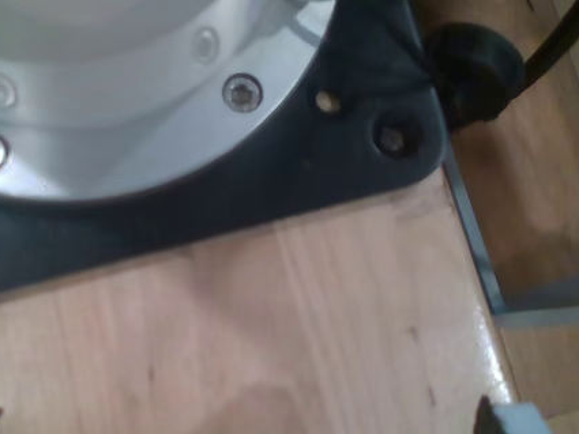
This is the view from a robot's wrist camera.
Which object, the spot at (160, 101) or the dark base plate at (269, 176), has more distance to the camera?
The dark base plate at (269, 176)
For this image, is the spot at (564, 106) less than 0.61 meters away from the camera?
No
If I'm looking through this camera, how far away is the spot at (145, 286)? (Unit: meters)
0.186 meters
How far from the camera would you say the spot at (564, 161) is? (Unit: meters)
1.003 meters
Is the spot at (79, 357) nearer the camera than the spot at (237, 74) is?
No
